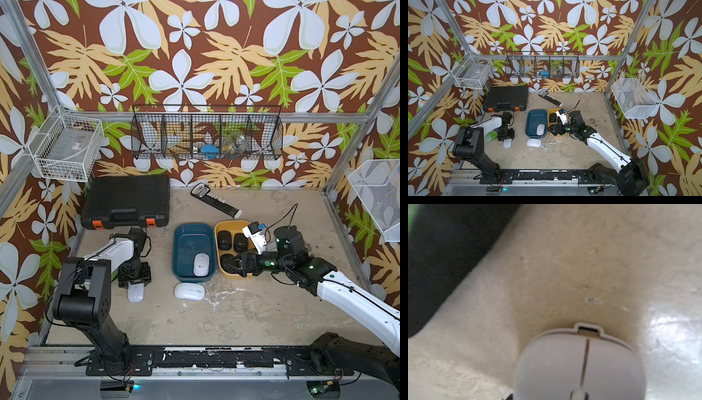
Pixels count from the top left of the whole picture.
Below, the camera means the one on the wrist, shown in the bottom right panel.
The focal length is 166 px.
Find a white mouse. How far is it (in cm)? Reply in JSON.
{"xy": [580, 368], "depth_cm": 6.5}
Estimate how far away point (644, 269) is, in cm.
6.0
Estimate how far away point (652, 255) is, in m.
0.057
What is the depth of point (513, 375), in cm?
9.6
